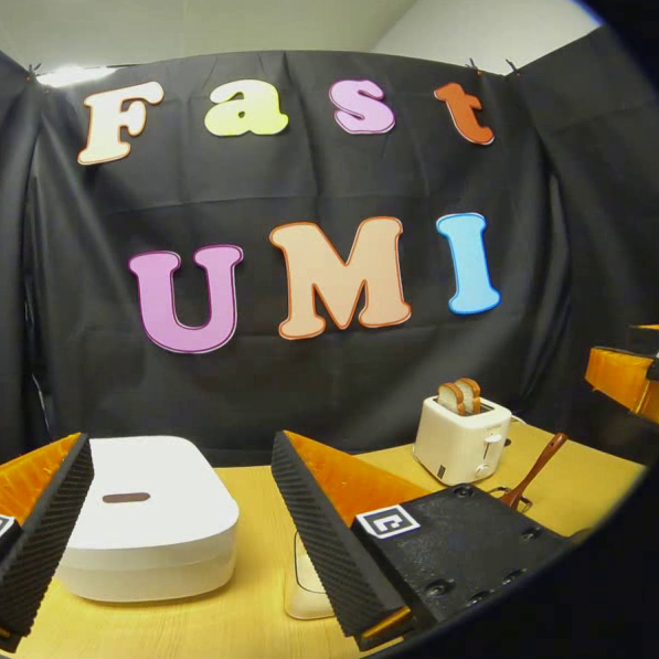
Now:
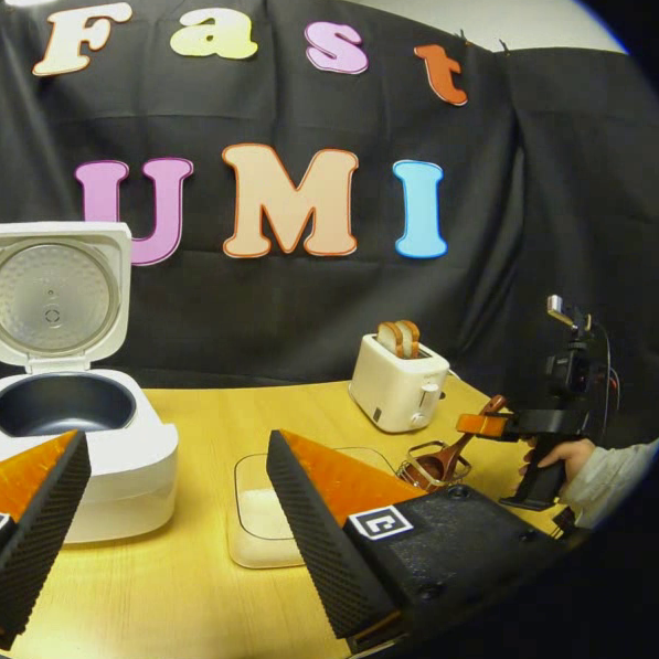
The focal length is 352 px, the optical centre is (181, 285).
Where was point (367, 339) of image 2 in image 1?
[428, 402]
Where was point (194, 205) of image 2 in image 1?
[248, 291]
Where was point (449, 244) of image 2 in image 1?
[502, 293]
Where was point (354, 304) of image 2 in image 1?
[414, 369]
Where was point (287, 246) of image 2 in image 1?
[342, 322]
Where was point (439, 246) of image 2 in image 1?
[492, 297]
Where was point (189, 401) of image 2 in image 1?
[253, 477]
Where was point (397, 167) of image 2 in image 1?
[441, 223]
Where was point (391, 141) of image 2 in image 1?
[431, 198]
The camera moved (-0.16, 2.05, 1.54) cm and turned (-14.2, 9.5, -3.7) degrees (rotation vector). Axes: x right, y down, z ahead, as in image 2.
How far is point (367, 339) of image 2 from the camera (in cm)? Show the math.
In image 1: (428, 402)
Lens distortion: too large to triangulate
Depth by eye: about 61.8 cm
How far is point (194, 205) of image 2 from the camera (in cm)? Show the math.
In image 1: (248, 291)
Lens distortion: too large to triangulate
Depth by eye: about 78.8 cm
